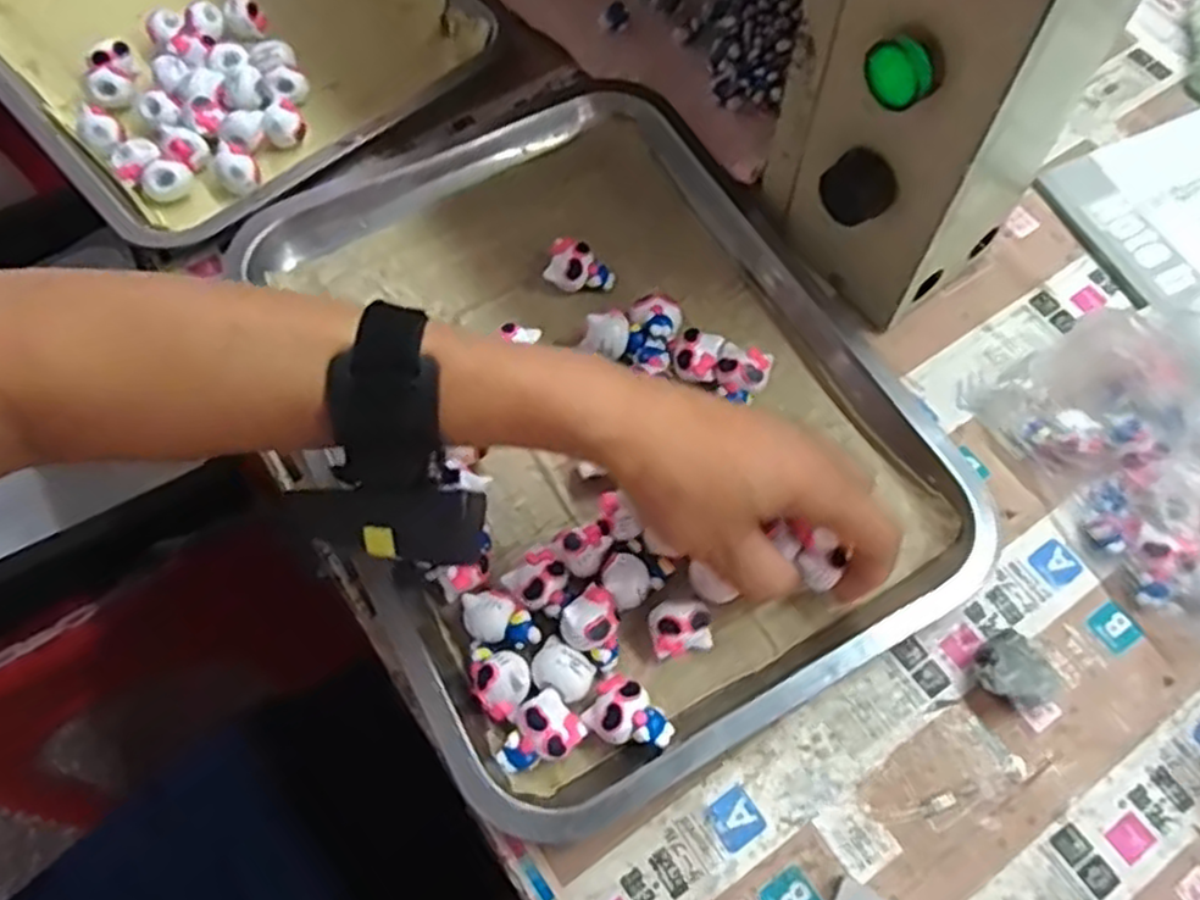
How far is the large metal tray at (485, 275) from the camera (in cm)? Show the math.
Opposite edges: (323, 185), (677, 790)
Real size ≈ 34.8 cm
Apparent size = √((677 − 323)² + (790 − 185)²) = 701 px
Focal length ≈ 860 px
Depth = focal length × real size / apparent size = 860 × 34.8 / 701 = 42.7 cm
